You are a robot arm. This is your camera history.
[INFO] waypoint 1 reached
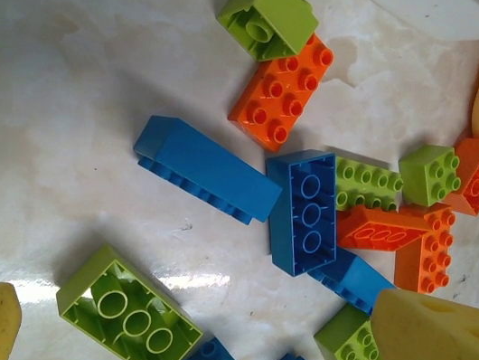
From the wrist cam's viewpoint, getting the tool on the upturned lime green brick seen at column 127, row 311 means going down.
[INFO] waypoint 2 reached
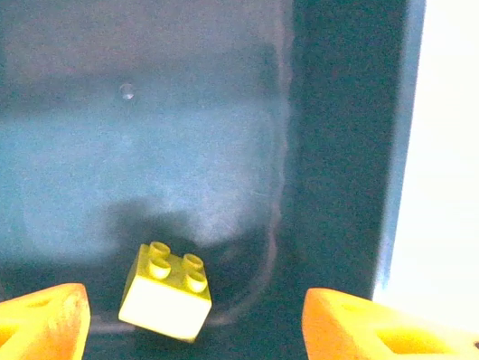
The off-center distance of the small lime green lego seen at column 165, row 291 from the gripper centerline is 1.2 cm left.
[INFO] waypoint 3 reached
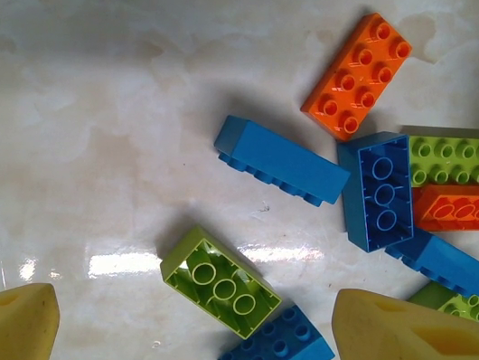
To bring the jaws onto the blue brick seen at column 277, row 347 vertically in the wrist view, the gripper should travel 11.3 cm down.
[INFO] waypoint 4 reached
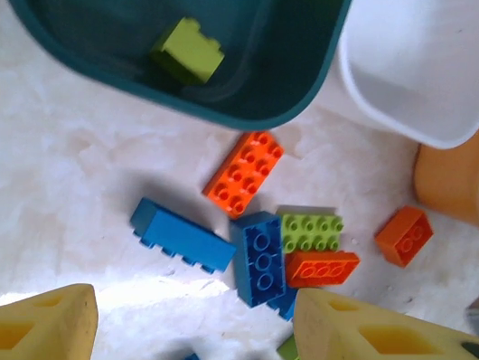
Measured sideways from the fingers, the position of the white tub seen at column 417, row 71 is 19.3 cm right.
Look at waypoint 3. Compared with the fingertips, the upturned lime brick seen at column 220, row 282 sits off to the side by 1.3 cm right.
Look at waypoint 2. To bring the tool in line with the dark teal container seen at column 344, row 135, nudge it right.
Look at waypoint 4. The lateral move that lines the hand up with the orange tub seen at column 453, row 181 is 21.8 cm right.
